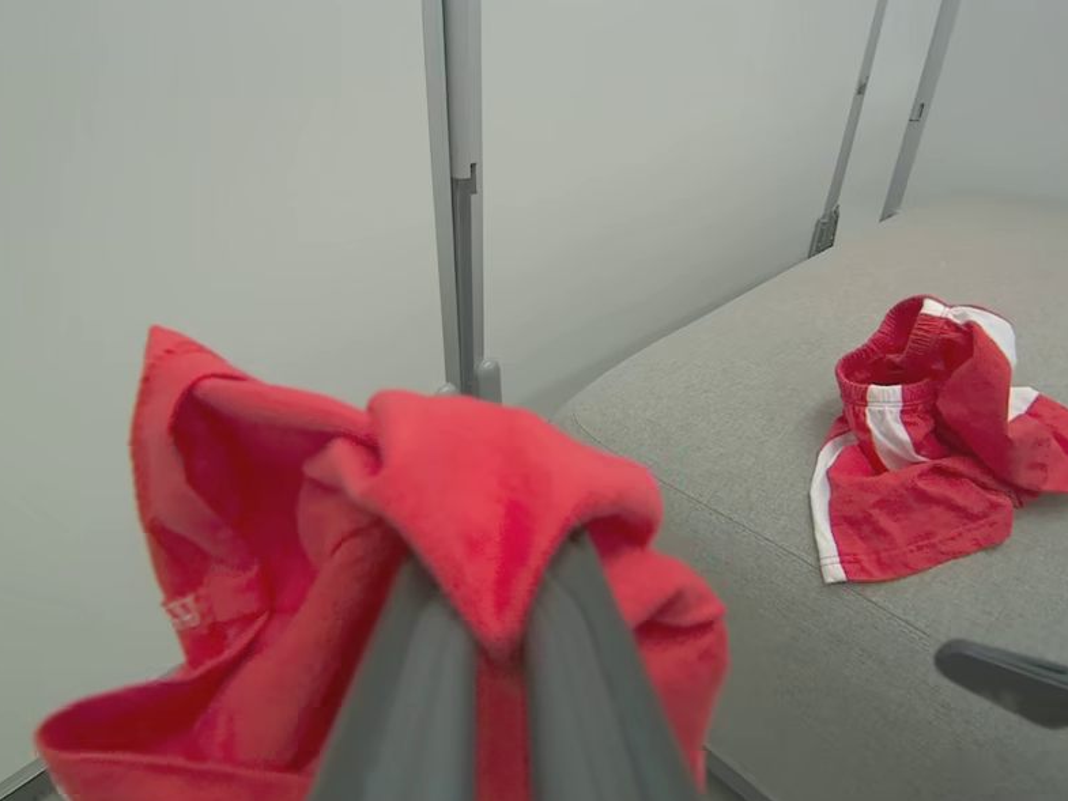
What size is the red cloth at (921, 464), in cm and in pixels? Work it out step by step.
Physical size ≈ 17.0 cm
Edges: (821, 559), (1012, 379)
Size in the image = √((1012 - 821)² + (559 - 379)²) = 262 px
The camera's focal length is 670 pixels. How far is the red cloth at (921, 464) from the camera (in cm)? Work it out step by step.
Distance = focal length · physical size / size in the image = 670 · 17.0 / 262 = 43.5 cm
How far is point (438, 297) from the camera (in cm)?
77.9
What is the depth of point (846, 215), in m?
1.569
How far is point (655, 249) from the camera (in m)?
1.080
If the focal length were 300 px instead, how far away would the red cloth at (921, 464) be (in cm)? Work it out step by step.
Distance = focal length · physical size / size in the image = 300 · 17.0 / 262 = 19.5 cm
